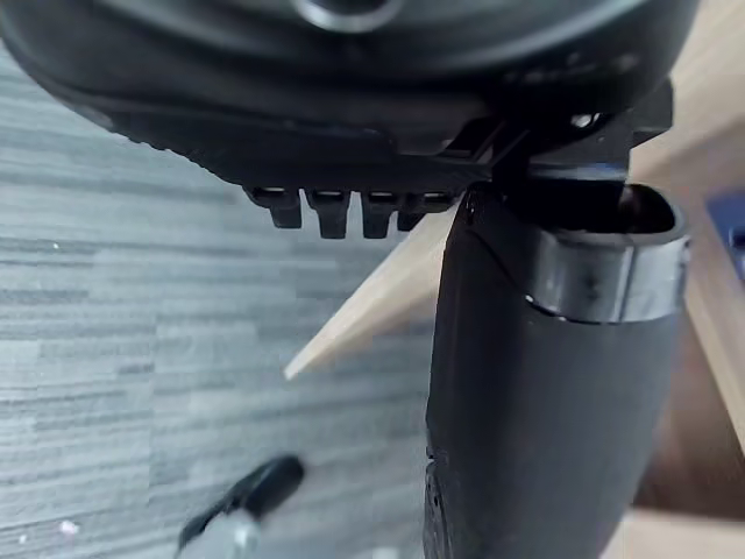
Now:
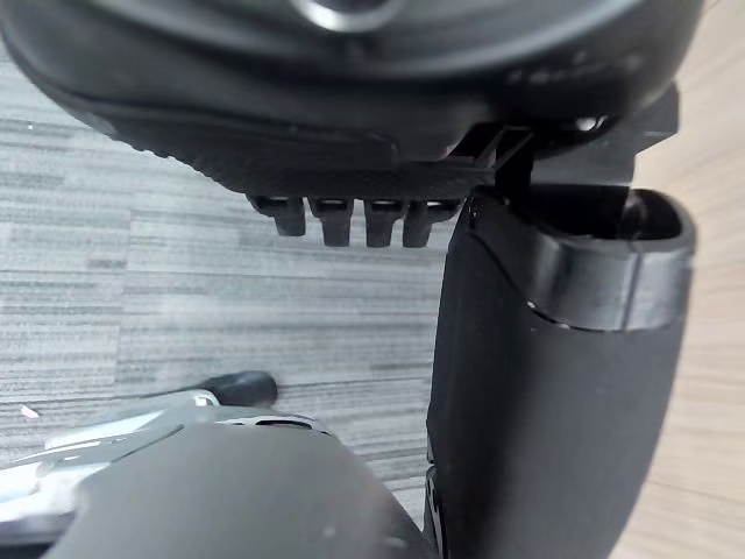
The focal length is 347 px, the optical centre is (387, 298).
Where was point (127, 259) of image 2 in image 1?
[155, 362]
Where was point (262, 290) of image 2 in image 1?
[281, 376]
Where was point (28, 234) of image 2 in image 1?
[57, 349]
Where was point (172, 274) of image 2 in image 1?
[198, 372]
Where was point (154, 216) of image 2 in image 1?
[178, 318]
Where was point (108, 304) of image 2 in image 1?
[140, 409]
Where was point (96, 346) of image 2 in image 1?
[130, 452]
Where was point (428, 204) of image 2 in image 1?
on the gripper
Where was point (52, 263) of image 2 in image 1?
[83, 375]
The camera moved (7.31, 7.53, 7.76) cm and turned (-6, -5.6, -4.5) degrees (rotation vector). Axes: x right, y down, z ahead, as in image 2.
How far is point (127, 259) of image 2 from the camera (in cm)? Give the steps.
Same point in image 1: (155, 362)
Lens distortion: small
Corrected for the turn = (155, 362) rotated by (6, 5.6, 4.5) degrees = (201, 307)
Shift in x = 201 - 127 = 74 px
Pixels from centre = 201 - 387 = -186 px
Depth = (focal length × move right - pixels from centre × move ahead) / shift = (347 × 7.31 - (-186) × 7.76) / 74 = (2536.57 - (-1443.36)) / 74 = 3979.93 / 74 = 53.8 cm
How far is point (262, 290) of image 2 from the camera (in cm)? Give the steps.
Same point in image 1: (281, 376)
Lens distortion: small
Corrected for the turn = (281, 376) rotated by (6, 5.6, 4.5) degrees = (314, 330)
Shift in x = 314 - 262 = 52 px
Pixels from centre = 314 - 387 = -73 px
Depth = (focal length × move right - pixels from centre × move ahead) / shift = (347 × 7.31 - (-73) × 7.76) / 52 = (2536.57 - (-566.48)) / 52 = 3103.05 / 52 = 59.7 cm
